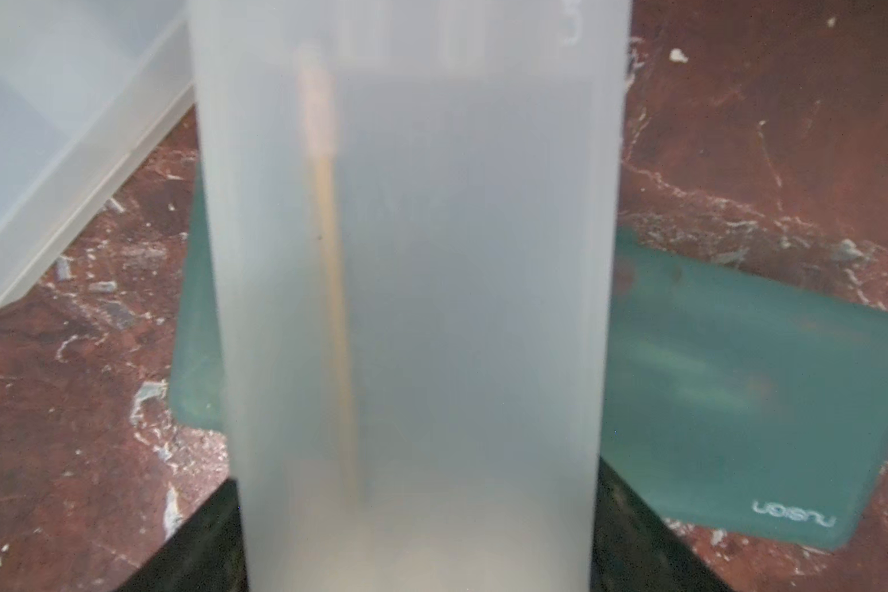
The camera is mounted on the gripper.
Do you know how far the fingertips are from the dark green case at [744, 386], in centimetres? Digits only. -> 9
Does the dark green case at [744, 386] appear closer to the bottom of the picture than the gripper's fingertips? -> no
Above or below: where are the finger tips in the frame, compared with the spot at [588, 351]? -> below
